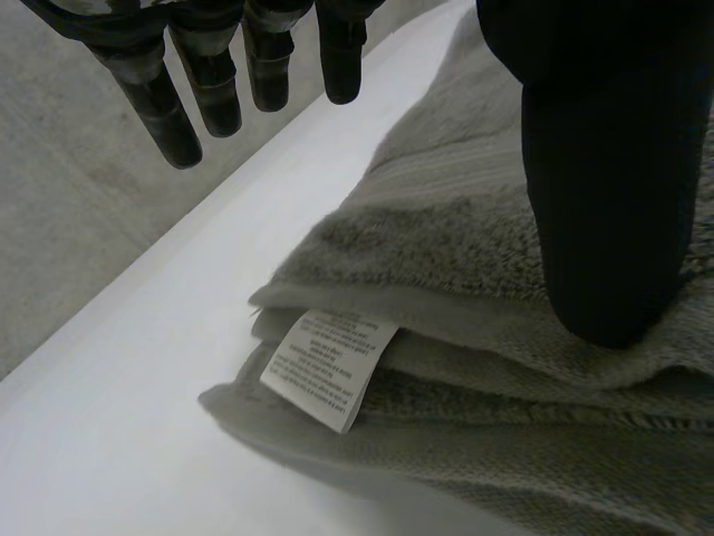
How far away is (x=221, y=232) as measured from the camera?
542 millimetres

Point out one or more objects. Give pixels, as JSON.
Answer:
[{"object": "towel", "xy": [446, 247]}, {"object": "white care label", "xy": [329, 370]}]

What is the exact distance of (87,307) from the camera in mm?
571

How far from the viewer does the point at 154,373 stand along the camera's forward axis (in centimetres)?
39.0

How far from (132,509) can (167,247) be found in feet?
1.22

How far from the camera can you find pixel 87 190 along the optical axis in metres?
0.58

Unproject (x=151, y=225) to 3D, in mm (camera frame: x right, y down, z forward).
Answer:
(-299, -67, 630)

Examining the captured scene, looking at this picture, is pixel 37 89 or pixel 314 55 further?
pixel 314 55

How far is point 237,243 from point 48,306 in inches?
11.03

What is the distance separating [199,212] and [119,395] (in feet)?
1.01

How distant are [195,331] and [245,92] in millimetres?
445

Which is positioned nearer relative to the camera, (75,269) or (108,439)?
(108,439)

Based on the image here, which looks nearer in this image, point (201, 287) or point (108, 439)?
point (108, 439)

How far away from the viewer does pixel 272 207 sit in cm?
52.7

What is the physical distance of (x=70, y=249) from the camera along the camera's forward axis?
57.2cm

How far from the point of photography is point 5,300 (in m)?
0.53

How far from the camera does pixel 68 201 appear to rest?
0.57 metres

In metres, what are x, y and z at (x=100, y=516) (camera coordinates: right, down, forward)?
(-0.177, 0.168, 0.298)
